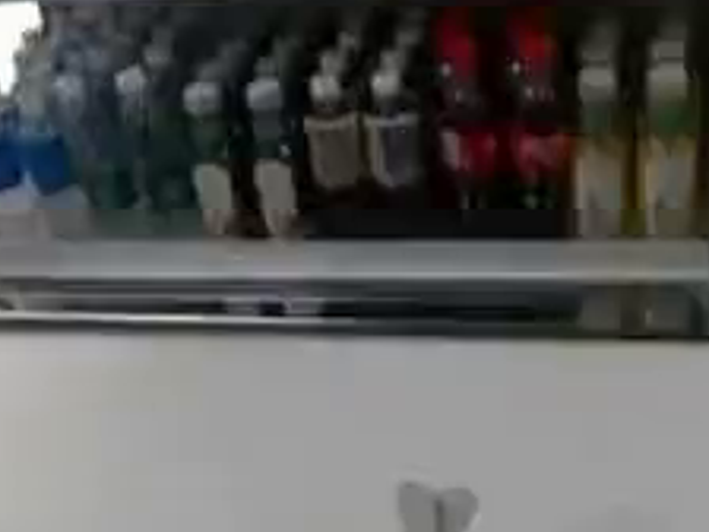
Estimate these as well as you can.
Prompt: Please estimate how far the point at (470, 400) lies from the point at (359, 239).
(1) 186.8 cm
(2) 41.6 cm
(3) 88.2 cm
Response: 3

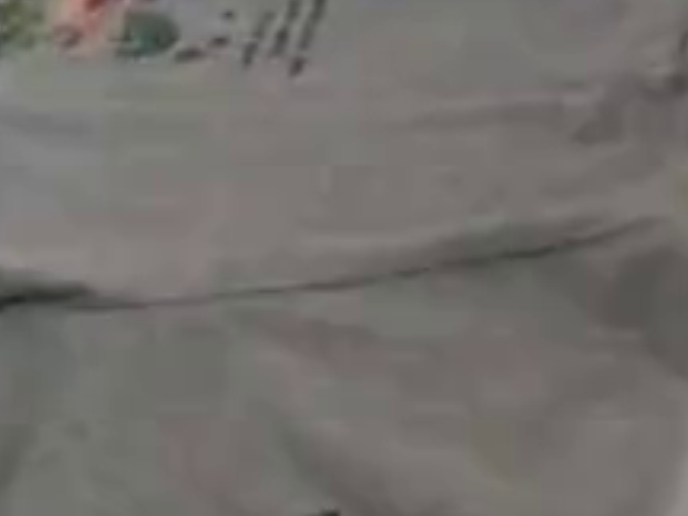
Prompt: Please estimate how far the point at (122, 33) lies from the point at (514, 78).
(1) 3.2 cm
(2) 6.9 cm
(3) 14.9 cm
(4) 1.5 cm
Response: 3

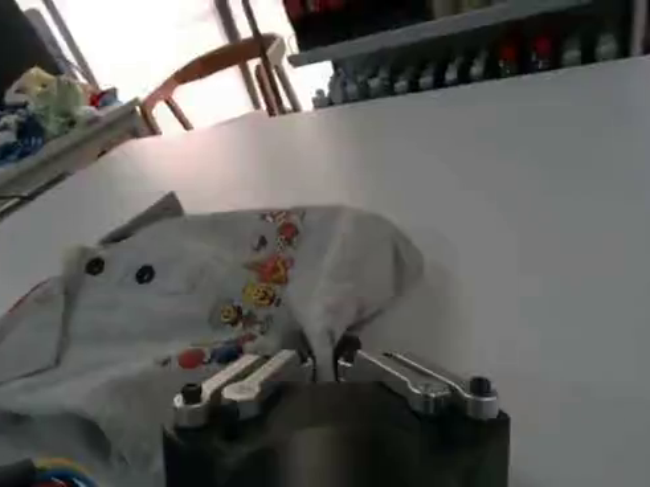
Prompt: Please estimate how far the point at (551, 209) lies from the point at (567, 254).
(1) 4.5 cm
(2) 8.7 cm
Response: 1

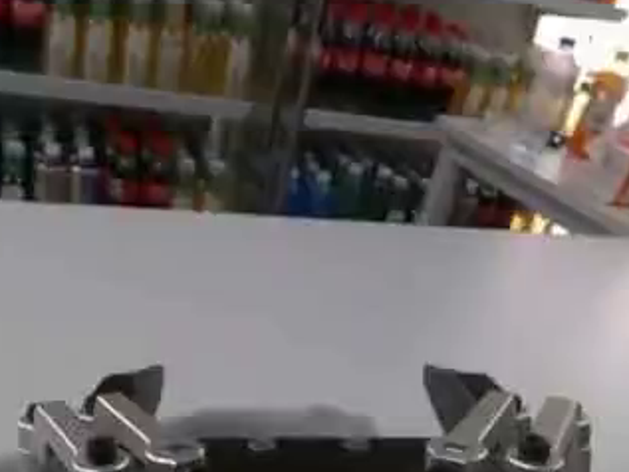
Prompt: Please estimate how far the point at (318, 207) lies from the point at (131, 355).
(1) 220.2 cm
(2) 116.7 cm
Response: 2

